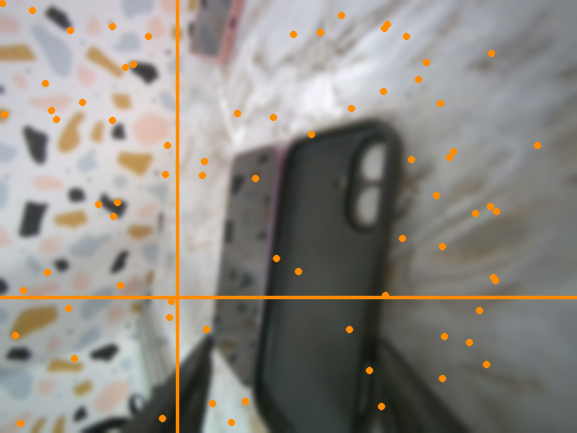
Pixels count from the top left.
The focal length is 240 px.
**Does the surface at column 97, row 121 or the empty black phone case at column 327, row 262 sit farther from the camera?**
The surface at column 97, row 121

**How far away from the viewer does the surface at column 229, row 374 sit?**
18.8cm

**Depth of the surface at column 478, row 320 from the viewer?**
7.4cm

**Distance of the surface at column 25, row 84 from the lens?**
36.5cm

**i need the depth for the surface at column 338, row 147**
12.2cm

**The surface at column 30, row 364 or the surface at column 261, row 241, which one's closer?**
The surface at column 261, row 241

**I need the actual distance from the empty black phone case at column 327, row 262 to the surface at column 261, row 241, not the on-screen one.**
5.3cm

